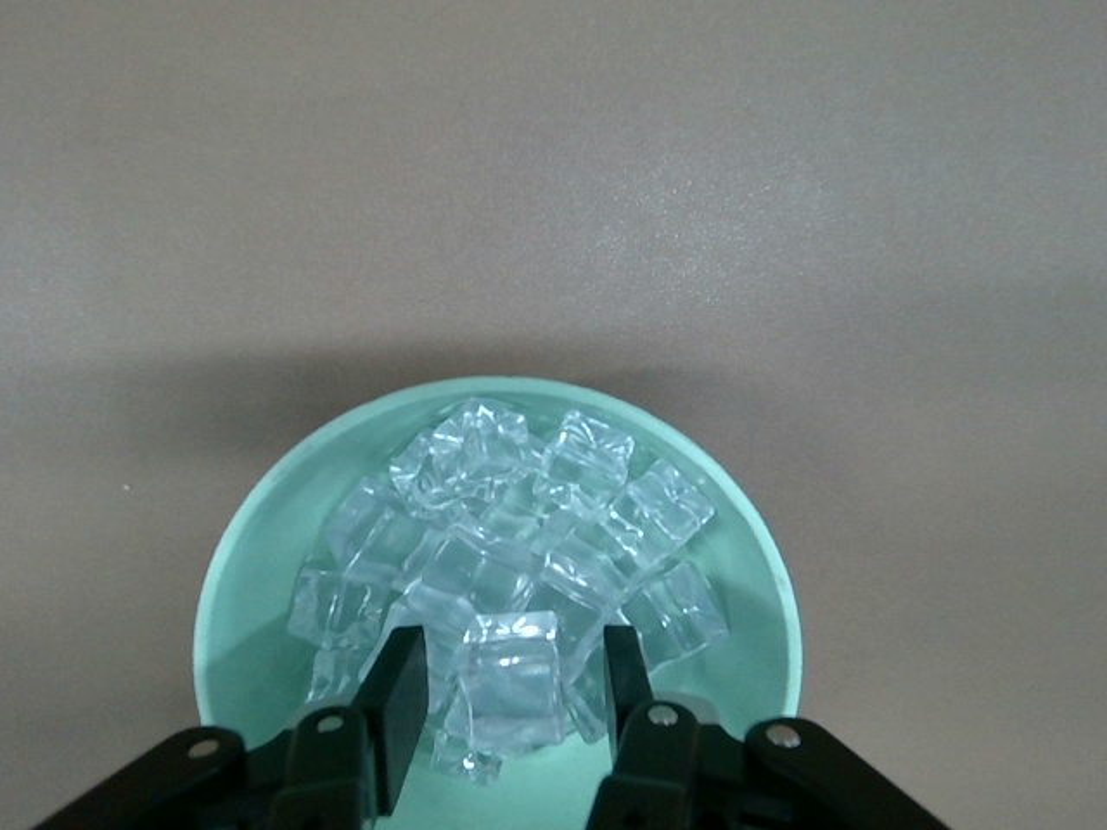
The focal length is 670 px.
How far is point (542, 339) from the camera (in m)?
0.191
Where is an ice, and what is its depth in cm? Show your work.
Location: (505, 713)
Endpoints: (505, 614), (505, 754)
Apparent span = 754 - 614 = 140 px
Physical span ≈ 3.4 cm
Depth = focal length * physical span / apparent span = 670 * 3.4 / 140 = 16.3 cm
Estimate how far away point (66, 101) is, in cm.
18.0
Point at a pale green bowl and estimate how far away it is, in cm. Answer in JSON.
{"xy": [251, 670], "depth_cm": 16.0}
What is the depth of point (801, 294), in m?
0.190
